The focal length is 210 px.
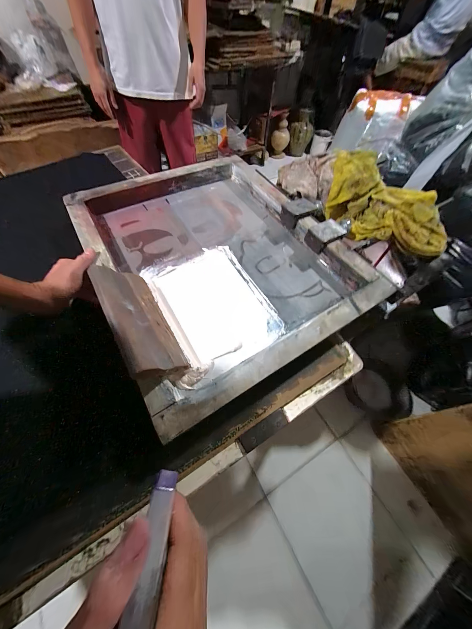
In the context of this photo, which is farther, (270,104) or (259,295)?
(270,104)

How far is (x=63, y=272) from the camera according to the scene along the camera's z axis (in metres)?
0.358

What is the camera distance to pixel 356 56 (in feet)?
5.247

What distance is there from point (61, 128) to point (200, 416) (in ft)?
5.928

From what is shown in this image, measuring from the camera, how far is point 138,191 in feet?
1.758

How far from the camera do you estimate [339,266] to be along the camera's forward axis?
0.451 meters

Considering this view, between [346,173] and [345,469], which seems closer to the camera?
[346,173]

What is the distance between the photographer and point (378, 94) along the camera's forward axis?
1.269m

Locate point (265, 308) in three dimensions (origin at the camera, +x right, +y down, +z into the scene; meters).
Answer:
(0.059, -0.012, 0.413)

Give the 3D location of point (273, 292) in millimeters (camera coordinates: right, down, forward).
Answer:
(79, -46, 433)

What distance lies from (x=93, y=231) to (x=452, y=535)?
4.622 feet

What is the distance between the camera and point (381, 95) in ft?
4.158

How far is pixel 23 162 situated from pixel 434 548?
2.493 meters

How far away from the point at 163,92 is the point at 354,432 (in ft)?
5.983

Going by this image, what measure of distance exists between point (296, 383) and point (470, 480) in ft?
2.853

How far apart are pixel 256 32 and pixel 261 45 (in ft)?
0.198

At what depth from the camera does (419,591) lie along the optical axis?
26.01 inches

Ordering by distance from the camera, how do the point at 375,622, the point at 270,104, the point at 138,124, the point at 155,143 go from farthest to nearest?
the point at 270,104 → the point at 155,143 → the point at 138,124 → the point at 375,622

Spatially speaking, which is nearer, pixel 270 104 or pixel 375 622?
pixel 375 622

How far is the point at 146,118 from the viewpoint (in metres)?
1.064

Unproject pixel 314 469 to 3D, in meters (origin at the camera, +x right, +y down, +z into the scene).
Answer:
(0.338, 0.667, 0.890)

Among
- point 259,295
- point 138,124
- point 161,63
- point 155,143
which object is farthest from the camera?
point 155,143

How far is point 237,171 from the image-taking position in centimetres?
62.1
